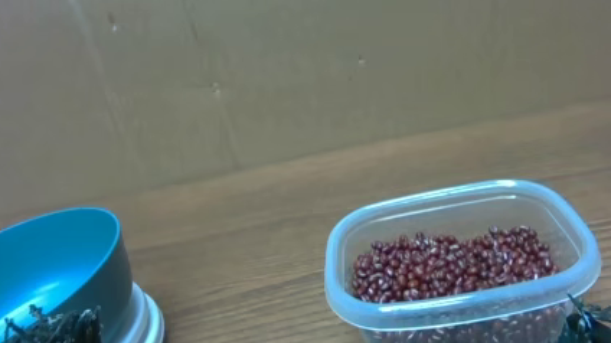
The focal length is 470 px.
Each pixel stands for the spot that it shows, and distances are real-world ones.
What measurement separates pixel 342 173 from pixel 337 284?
0.295 metres

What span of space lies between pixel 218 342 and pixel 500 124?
1.406ft

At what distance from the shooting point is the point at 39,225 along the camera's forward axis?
40.1 centimetres

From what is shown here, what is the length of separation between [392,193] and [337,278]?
222 mm

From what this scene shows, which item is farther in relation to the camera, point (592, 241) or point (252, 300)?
point (252, 300)

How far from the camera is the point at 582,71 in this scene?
574 mm

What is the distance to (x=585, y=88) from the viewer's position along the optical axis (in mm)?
583

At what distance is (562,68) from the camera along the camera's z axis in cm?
57.4

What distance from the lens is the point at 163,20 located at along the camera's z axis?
58.5 centimetres

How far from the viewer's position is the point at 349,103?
0.613 m

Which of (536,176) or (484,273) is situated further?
(536,176)

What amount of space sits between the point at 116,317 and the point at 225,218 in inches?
8.86

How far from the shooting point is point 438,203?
34.1 cm

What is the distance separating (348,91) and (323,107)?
39 mm

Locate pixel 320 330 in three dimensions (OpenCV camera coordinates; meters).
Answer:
(0.012, 0.119, 0.350)

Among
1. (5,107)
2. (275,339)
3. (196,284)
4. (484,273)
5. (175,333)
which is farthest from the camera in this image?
(5,107)

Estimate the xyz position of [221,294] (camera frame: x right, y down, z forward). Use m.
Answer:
(-0.074, 0.109, 0.421)

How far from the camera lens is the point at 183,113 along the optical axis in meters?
0.635

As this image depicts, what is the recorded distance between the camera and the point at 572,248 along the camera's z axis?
0.879ft

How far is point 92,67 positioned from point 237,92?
0.617 ft

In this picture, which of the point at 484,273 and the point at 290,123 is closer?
the point at 484,273

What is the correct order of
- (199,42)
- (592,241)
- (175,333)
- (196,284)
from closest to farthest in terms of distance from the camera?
(592,241) < (175,333) < (196,284) < (199,42)

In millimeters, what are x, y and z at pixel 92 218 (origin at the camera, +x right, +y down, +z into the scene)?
(-171, 38, 387)
